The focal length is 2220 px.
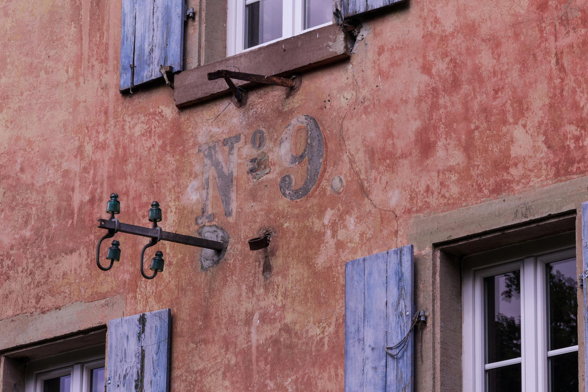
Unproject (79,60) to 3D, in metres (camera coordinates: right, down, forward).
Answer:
(-1.33, -0.84, 13.75)

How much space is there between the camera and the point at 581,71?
9733 mm

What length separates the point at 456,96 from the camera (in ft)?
34.4

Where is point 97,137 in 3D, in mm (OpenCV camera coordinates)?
(-1173, -349, 13240)

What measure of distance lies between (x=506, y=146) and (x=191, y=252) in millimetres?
2564

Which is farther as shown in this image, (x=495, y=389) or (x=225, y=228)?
(x=225, y=228)

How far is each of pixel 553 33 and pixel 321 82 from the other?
1.90 m

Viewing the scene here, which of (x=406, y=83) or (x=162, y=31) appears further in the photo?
(x=162, y=31)

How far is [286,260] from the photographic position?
36.9 ft

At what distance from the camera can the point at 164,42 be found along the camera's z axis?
12.9m

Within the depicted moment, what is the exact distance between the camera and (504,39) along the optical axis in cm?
1030

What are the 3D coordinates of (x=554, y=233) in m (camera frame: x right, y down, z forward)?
(1.16, 0.17, 9.89)

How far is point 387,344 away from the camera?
394 inches

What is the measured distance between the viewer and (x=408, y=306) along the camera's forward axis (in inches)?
394

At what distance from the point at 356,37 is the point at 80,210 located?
8.21 feet

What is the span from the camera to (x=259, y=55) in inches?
476

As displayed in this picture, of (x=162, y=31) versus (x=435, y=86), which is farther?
(x=162, y=31)

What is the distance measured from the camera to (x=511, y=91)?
33.2 feet

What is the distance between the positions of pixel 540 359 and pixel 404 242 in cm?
107

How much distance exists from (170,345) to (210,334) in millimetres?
334

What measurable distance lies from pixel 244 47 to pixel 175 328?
75.4 inches
